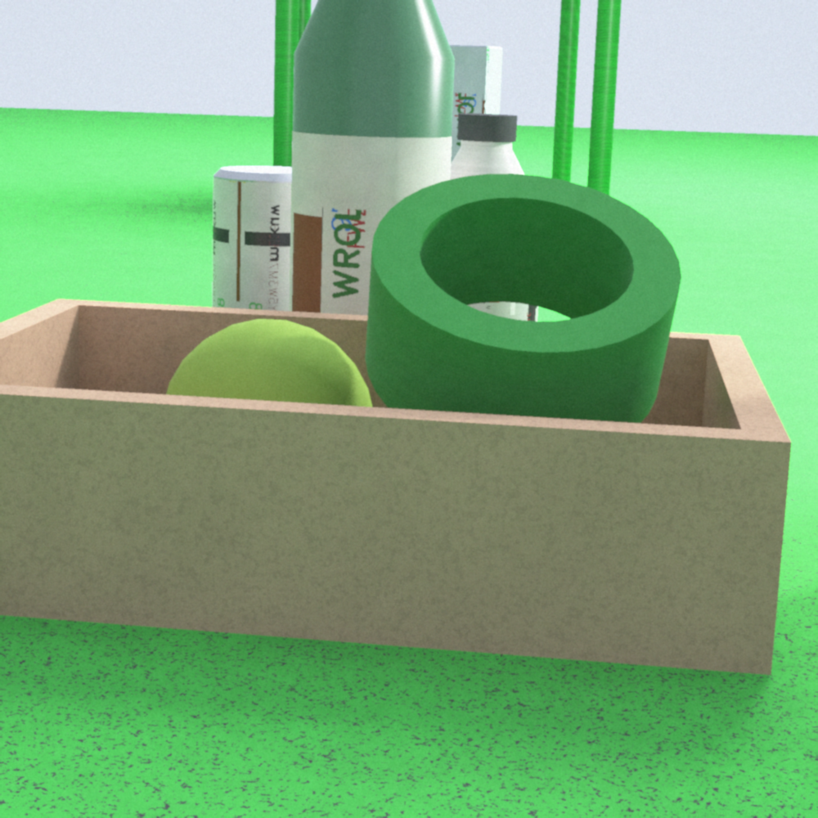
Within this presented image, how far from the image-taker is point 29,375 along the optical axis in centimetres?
63.9

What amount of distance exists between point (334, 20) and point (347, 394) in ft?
0.703

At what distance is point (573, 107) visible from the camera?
2265mm

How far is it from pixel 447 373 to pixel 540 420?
0.153ft

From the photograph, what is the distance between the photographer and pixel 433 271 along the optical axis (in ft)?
1.937

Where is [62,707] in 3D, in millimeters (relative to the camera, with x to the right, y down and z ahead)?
(-99, 85, 453)

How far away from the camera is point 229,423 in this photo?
50.2 cm

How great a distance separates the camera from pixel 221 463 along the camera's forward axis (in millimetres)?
505

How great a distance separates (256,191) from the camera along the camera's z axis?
0.865m

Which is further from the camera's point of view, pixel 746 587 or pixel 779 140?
pixel 779 140

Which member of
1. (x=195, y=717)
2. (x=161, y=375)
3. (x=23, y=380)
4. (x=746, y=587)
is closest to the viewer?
(x=195, y=717)

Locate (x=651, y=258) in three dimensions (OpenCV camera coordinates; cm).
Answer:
(8.6, -5.4, 56.4)

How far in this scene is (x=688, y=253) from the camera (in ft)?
5.438

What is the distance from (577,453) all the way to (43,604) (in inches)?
7.19

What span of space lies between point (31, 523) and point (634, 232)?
23.6 cm

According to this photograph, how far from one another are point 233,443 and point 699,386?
0.244 metres

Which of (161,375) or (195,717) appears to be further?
(161,375)

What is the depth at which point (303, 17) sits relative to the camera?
2224mm

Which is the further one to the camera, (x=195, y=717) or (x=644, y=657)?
(x=644, y=657)

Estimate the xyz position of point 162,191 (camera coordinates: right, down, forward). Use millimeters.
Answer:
(-338, -297, 2172)

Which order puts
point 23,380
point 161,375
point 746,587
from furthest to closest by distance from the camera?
point 161,375 → point 23,380 → point 746,587

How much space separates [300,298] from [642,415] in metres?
0.237

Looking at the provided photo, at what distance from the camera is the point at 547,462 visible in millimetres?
492
